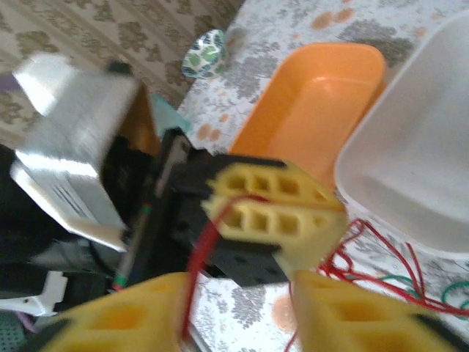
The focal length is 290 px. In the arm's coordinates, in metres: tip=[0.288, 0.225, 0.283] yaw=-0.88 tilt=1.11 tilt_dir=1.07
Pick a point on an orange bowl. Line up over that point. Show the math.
Orange bowl: at (319, 93)
Going straight down, the gripper lands at: (402, 322)
Gap right in the picture ~ -0.025 m
Gap up in the picture ~ 0.322 m
Picture right, in the arm's axes = (cos(yaw), sin(yaw)) = (cos(-0.88), sin(-0.88)) = (0.637, -0.771)
Picture up, in the arm's axes = (-sin(yaw), cos(yaw)) = (0.771, 0.637)
Move = gap right * picture right + gap up * picture up = -0.025 * (0.637, -0.771) + 0.322 * (0.771, 0.637) = (0.232, 0.224) m
New position = tip + move = (0.288, 0.225) + (0.232, 0.224) = (0.520, 0.449) m
Length of the move = sqrt(0.232**2 + 0.224**2) = 0.322 m
Lined up to begin with (within 0.02 m)? 0.322 >= 0.02, so no
